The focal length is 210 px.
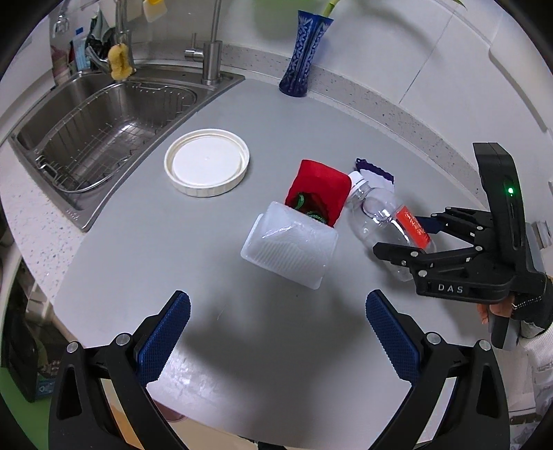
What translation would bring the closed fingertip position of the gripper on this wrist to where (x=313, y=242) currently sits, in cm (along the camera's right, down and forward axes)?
(2.8, -2.9, 3.7)

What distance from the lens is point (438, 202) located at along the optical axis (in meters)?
0.309

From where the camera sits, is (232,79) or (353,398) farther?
(232,79)

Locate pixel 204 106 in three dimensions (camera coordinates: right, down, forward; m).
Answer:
(-0.120, -0.206, 0.282)

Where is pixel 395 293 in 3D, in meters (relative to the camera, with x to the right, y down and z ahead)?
(0.133, 0.067, 0.210)

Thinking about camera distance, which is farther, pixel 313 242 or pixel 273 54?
pixel 273 54

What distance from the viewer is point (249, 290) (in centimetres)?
18.0

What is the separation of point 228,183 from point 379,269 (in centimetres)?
18.9

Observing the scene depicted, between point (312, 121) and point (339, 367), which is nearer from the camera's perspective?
point (339, 367)

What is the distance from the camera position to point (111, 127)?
0.365 m

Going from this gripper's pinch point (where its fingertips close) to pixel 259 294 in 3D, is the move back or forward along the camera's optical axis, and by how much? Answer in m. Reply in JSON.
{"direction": "forward", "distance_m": 0.050}

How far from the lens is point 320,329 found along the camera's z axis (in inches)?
6.98

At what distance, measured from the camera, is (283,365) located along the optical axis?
15.8 centimetres

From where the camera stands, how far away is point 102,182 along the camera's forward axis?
18.7cm

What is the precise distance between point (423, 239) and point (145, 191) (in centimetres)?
29.5

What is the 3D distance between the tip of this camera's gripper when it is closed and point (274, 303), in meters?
0.056

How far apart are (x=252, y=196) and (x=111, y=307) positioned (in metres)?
0.184

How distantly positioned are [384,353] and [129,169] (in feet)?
1.159

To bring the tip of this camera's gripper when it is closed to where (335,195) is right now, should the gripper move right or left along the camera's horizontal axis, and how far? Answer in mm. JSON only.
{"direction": "right", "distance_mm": 50}

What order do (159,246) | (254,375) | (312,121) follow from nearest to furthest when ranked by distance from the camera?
(254,375) → (159,246) → (312,121)

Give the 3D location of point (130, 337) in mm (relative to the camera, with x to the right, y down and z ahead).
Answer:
(-59, 41, 61)

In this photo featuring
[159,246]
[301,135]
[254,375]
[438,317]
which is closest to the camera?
[254,375]

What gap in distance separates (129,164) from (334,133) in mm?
304

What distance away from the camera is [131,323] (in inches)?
5.57

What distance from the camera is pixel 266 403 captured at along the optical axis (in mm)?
139

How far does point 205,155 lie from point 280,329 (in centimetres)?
19.8

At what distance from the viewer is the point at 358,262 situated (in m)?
0.216
